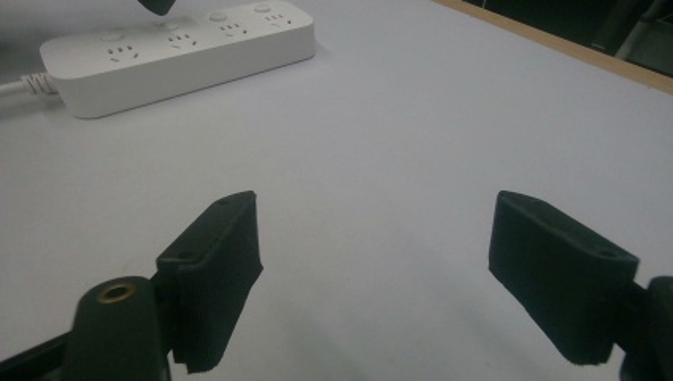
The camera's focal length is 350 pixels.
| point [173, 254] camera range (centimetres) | 6.3 |
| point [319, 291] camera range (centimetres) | 16.3 |
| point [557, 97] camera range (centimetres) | 29.8 |
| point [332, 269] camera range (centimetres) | 17.1 |
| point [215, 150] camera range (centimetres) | 22.6 |
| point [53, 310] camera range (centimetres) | 14.9 |
